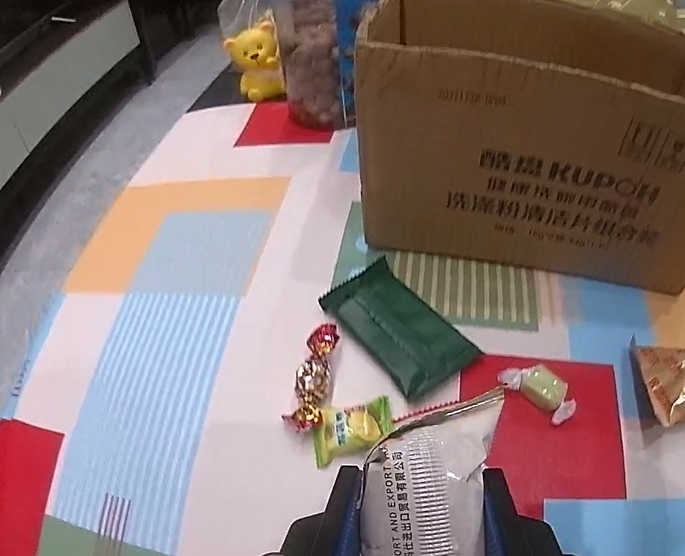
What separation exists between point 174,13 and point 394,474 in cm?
231.6

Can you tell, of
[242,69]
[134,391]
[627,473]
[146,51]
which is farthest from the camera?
[146,51]

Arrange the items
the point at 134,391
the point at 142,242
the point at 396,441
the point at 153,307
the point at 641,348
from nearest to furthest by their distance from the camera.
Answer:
the point at 396,441 < the point at 641,348 < the point at 134,391 < the point at 153,307 < the point at 142,242

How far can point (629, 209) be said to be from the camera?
22.7 centimetres

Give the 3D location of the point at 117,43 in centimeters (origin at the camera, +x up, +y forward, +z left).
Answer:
(86.0, 134.4, 82.0)

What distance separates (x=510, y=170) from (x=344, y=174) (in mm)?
172

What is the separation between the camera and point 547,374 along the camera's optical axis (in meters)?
0.23

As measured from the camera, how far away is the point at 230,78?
547 millimetres

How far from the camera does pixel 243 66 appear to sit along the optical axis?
46.7 centimetres

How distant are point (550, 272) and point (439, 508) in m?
0.24

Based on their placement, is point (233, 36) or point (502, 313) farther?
point (233, 36)

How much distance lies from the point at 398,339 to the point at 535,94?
0.15 m

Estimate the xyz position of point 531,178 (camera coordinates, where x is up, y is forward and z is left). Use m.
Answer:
(0.058, 0.235, -0.101)

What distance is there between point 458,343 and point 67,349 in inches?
11.11

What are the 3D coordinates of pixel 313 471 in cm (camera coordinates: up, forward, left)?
(-10.1, 22.8, 1.8)

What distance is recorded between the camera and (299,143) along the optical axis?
0.42m

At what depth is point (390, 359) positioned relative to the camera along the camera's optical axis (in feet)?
0.84

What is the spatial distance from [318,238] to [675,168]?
0.785ft

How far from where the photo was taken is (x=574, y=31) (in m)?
0.28

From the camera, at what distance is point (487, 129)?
219mm

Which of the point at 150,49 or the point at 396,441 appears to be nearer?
the point at 396,441

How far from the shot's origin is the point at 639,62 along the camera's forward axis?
0.903ft

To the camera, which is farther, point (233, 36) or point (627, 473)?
point (233, 36)
